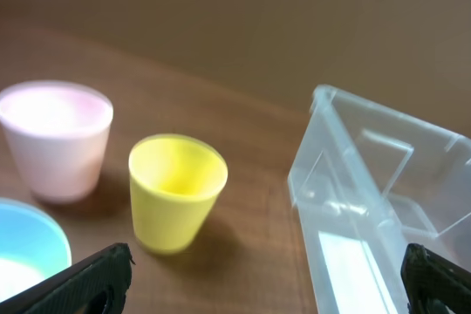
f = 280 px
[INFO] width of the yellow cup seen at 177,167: 2.6 inches
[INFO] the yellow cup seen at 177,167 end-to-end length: 4.0 inches
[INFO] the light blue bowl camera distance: 7.7 inches
